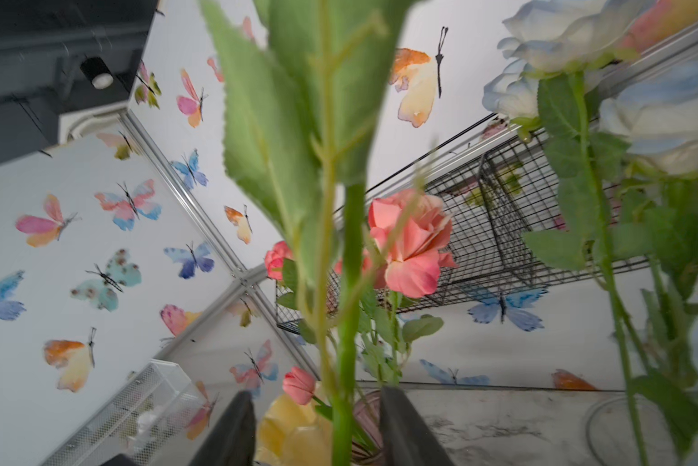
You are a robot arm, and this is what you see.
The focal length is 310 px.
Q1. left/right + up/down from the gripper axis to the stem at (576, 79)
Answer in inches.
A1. Right 6.9 in / up 3.3 in

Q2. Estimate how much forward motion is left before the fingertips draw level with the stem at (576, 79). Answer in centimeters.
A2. 16.4 cm

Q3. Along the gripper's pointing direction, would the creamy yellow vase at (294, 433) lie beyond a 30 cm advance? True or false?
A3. False

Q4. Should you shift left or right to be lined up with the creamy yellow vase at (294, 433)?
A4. Left

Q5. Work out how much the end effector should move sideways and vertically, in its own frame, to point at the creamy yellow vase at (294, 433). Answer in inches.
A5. Left 1.0 in / down 14.2 in

